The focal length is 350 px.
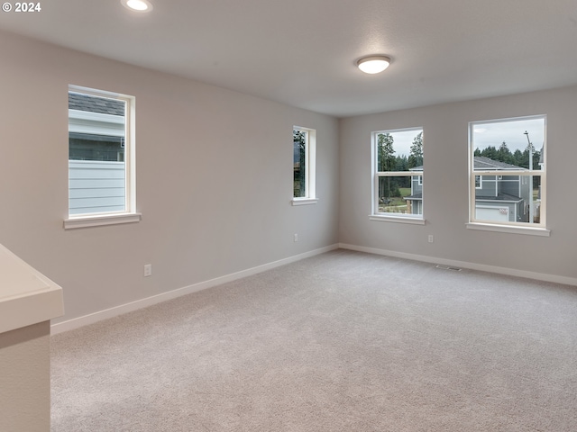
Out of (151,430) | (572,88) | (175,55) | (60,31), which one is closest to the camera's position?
(151,430)

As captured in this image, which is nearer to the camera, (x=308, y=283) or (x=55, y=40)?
(x=55, y=40)

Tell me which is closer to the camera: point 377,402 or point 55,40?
point 377,402

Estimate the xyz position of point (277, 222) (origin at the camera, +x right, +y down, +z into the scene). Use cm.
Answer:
(-16, 10, 504)

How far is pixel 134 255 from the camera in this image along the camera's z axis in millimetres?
3414

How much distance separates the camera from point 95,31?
8.46 ft

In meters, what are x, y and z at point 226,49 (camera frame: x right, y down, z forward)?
(-0.53, -1.42, 2.95)

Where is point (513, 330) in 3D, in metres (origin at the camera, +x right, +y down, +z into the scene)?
(1.89, 0.97, 2.91)

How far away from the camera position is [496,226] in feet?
15.4

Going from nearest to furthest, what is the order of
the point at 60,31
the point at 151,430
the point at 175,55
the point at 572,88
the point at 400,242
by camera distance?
the point at 151,430 < the point at 60,31 < the point at 175,55 < the point at 572,88 < the point at 400,242

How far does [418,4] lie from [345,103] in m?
2.84

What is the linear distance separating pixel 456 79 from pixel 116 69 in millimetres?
3494

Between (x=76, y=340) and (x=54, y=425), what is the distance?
3.60 ft

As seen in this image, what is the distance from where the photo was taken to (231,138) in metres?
4.27

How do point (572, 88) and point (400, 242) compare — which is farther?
point (400, 242)

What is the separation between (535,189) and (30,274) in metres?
5.30

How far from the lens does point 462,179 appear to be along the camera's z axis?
16.2ft

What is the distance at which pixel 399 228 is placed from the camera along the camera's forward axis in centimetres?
562

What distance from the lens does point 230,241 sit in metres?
4.34

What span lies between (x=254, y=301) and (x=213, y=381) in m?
1.47

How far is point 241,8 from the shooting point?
88.7 inches

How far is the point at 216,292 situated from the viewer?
12.8ft

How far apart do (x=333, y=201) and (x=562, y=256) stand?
3.30 meters
